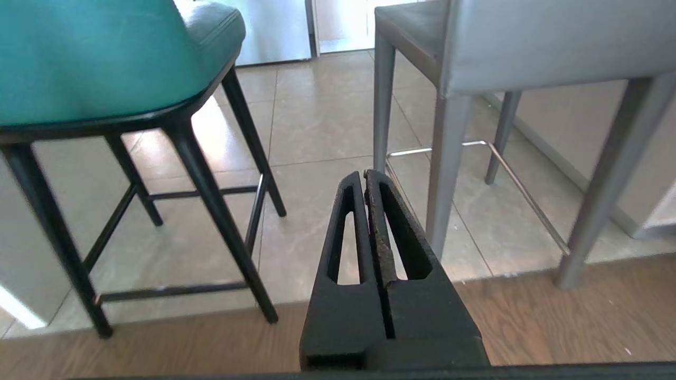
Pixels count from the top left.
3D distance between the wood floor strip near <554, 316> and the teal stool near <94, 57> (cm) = 96.3
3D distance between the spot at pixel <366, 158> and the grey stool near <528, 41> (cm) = 89.4
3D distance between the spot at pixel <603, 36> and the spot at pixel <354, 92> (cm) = 140.4
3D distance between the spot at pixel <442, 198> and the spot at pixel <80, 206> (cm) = 101.6
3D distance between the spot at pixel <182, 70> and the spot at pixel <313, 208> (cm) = 69.6
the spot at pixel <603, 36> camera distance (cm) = 44.2
